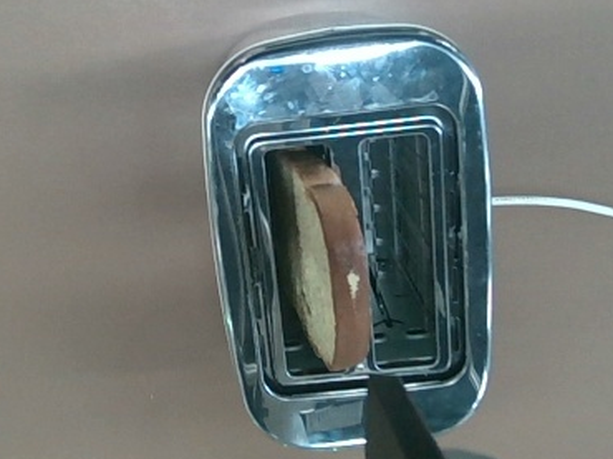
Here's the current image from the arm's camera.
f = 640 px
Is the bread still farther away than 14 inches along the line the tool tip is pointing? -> no
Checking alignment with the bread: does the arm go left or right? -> right
